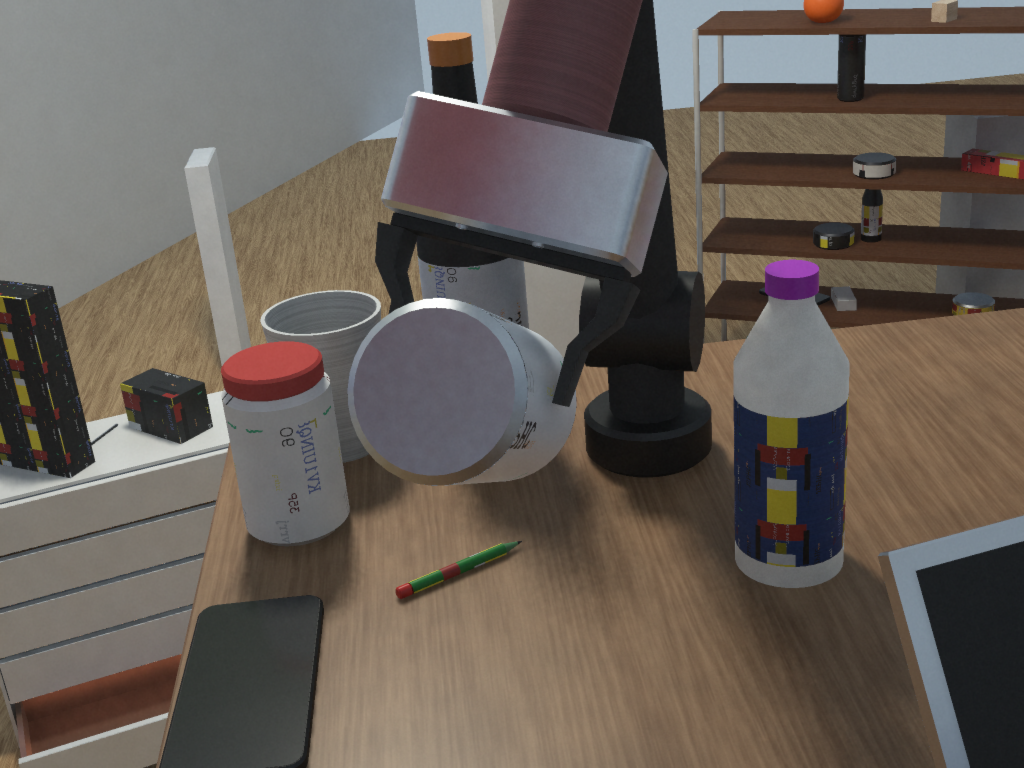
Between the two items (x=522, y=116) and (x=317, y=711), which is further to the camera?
(x=317, y=711)

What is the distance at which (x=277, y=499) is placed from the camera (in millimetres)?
856

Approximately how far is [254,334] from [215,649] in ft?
9.01

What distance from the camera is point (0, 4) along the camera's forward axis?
3.44m

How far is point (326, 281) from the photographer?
377.6 centimetres

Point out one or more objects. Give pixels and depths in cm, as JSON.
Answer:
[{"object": "jar", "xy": [284, 443], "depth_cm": 83.9}, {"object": "bottle", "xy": [790, 436], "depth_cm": 74.5}]

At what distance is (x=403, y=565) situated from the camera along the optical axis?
84.5 cm

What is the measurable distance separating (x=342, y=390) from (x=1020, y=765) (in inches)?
22.91

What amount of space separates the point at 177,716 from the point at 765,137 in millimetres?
4396

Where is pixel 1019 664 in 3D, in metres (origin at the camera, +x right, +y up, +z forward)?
(0.187, -0.104, 0.482)

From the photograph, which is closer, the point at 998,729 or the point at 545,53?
the point at 998,729

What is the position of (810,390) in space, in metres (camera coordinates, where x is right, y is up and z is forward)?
(0.167, -0.004, 0.732)

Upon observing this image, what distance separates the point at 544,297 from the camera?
7.009ft

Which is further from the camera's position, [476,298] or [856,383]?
[856,383]

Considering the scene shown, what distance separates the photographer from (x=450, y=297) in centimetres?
92.2

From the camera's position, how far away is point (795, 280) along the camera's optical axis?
0.72m

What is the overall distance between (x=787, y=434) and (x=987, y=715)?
0.28 m

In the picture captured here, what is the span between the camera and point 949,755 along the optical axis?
0.47 meters
